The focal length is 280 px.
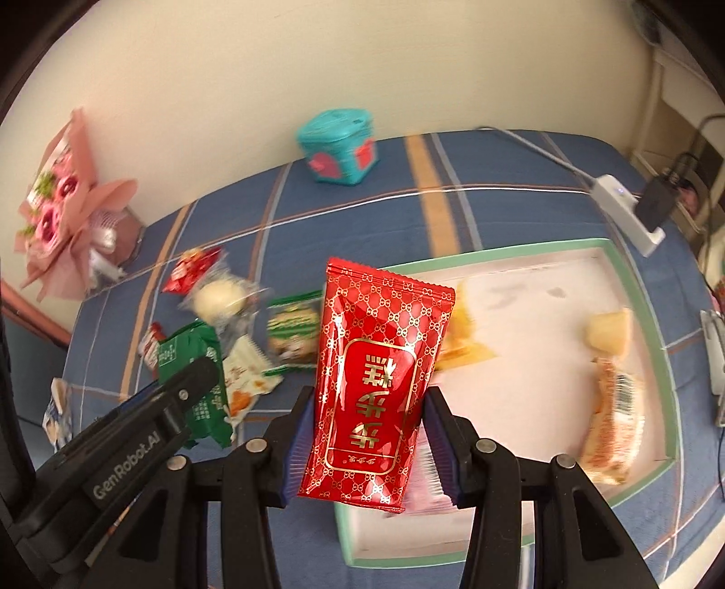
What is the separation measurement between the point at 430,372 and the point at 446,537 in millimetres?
147

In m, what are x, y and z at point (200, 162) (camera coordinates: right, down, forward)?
(-0.284, -0.267, 0.360)

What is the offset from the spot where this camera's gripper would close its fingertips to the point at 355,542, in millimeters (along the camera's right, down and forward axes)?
(-10, 125, 25)

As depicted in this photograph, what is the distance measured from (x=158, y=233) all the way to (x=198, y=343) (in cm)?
45.1

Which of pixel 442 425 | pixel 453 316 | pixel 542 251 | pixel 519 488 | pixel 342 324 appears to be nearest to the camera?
pixel 519 488

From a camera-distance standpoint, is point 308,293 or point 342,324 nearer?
point 342,324

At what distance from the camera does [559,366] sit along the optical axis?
7.30 inches

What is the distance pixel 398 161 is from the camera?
12.98 inches

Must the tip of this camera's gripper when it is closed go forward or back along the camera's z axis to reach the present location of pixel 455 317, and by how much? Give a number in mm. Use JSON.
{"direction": "forward", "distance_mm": 51}

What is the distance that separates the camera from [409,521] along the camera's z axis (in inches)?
6.44

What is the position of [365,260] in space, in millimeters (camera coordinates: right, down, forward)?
(-1, -56, 265)

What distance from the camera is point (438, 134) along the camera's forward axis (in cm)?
34.9

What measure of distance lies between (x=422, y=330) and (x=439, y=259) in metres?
0.124

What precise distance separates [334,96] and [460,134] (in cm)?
19.5

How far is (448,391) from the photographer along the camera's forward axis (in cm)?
19.9

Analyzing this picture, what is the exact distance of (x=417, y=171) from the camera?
1.017 ft

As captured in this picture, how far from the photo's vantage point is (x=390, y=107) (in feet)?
1.044

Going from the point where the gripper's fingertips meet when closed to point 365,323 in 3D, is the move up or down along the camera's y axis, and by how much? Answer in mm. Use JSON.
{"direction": "up", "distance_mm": 35}

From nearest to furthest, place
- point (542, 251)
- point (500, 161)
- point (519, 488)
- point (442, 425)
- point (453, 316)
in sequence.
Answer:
point (519, 488)
point (442, 425)
point (453, 316)
point (542, 251)
point (500, 161)

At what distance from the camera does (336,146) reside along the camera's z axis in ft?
0.882

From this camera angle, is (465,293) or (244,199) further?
(244,199)

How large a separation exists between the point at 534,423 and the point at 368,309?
0.534 feet

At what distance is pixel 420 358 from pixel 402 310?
2.1 cm

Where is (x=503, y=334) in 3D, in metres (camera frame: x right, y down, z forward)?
(0.111, 0.013, 0.208)

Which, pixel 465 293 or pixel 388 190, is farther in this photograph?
pixel 388 190

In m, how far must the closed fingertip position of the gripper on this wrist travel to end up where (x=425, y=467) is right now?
0.069

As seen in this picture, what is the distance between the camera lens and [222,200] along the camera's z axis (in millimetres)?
388
